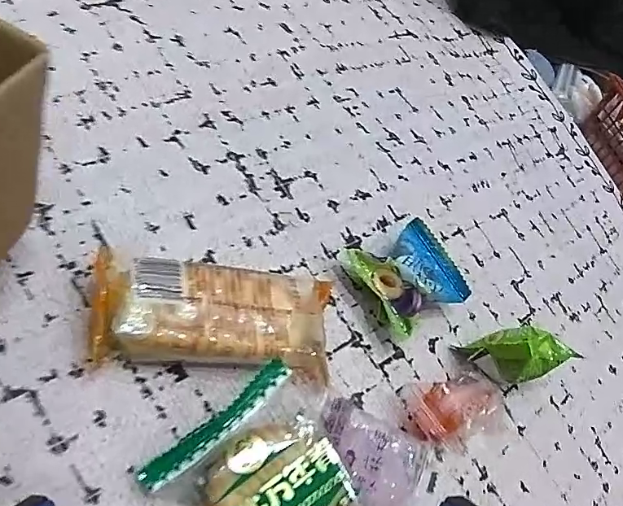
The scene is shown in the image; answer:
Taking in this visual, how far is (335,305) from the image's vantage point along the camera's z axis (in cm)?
27.2

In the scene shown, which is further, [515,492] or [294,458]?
[515,492]

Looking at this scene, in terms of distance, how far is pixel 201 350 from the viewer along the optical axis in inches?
8.24

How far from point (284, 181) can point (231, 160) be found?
30 millimetres

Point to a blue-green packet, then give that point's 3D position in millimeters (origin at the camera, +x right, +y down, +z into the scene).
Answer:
(409,283), at (44, 13, 273)

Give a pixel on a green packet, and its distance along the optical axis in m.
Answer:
(519, 355), 0.271 m

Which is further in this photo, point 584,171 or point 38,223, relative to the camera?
point 584,171

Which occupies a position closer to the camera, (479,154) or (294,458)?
(294,458)

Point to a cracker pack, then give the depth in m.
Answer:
(215, 320), 0.213 m

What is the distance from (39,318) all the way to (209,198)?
0.10 meters

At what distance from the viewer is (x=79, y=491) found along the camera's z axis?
174 mm

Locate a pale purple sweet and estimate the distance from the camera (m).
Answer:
(374,451), 0.216 m

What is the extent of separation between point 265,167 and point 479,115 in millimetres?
203

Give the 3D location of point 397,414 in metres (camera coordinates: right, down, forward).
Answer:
(0.038, 0.069, 0.255)

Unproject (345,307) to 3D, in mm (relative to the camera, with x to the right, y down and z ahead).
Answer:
(15, 25, 274)

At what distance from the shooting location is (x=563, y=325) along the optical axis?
36.0 cm

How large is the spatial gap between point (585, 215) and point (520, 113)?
0.10 meters

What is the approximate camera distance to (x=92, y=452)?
18.4 cm

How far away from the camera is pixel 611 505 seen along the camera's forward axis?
0.30 metres

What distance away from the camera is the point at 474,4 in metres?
0.49

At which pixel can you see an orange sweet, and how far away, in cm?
[450,408], 24.0 cm

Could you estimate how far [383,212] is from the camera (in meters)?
0.32
